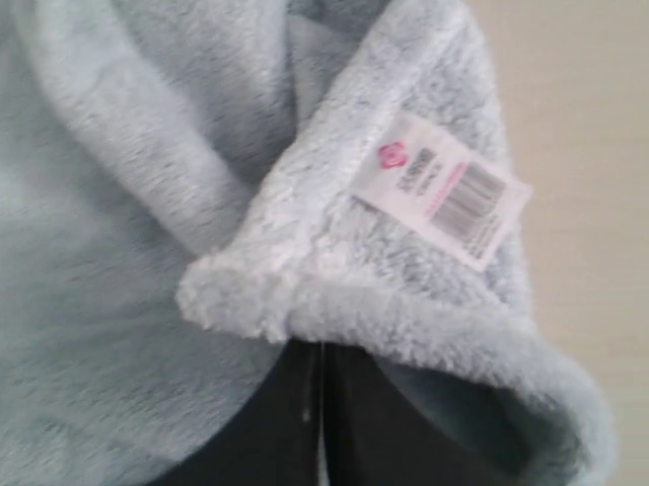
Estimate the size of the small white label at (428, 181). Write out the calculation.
Real size ≈ 4.3 cm
Opposite edges: (377, 150), (507, 229)
Size in the image = √((507 - 377)² + (229 - 150)²) = 152 px
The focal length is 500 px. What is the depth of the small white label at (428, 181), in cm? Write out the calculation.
Distance from the camera = focal length · real size / size in the image = 500 · 4.3 / 152 = 14.1 cm
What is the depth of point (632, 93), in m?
0.152
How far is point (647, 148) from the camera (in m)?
0.149
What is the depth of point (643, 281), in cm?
14.5
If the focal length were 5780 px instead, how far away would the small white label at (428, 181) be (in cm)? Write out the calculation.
Distance from the camera = focal length · real size / size in the image = 5780 · 4.3 / 152 = 163.5 cm
